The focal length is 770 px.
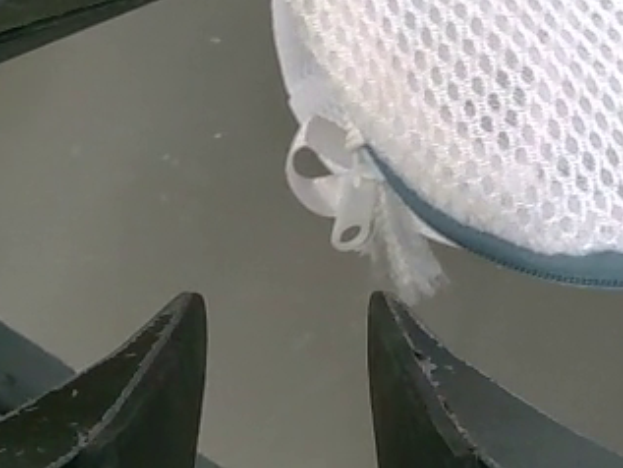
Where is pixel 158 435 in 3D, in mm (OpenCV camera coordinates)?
(-19, 25, 95)

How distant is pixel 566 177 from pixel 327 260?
0.16 m

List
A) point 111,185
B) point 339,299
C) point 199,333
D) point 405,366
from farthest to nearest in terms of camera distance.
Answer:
1. point 111,185
2. point 339,299
3. point 199,333
4. point 405,366

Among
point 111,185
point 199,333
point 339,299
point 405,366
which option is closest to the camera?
point 405,366

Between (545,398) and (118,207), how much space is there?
0.581ft

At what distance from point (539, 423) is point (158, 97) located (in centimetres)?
25.4

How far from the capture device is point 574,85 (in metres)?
0.14

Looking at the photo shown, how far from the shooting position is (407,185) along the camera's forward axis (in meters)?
0.14

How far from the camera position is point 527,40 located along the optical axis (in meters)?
0.14

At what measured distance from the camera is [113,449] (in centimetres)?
7.7

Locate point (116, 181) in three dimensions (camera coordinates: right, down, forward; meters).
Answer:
(-0.079, -0.021, 0.312)

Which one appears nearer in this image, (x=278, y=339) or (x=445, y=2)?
(x=445, y=2)

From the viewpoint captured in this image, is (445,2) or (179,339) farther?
(445,2)

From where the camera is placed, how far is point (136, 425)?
8.5 centimetres

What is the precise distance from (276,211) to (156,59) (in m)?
0.08

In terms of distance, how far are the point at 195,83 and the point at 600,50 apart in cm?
20.2

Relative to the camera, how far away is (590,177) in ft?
0.44

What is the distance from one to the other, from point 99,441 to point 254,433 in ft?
0.70

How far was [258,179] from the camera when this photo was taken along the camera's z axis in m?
0.30

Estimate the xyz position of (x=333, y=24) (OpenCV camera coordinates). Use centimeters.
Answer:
(0.4, -3.8, 13.7)

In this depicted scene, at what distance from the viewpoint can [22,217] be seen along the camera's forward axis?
31.8cm

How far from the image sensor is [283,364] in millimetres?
288
